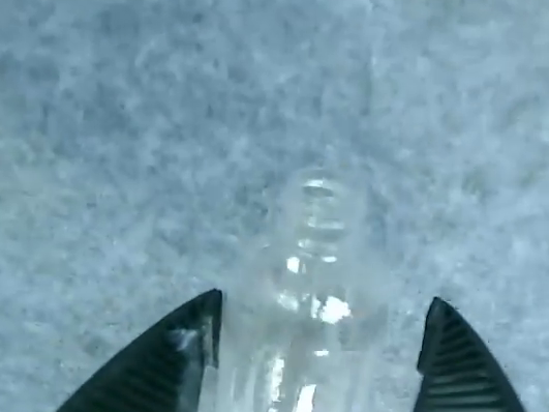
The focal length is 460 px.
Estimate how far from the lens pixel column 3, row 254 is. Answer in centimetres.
Around 14.4cm.
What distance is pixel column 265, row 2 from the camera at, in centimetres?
The camera is 10.6cm from pixel column 265, row 2.
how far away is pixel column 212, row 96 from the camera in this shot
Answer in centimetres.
I'd say 11.6cm.
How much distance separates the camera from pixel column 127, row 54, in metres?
It's about 0.114m away.
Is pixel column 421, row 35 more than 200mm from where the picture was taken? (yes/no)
No.
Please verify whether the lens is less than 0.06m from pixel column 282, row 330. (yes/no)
No.
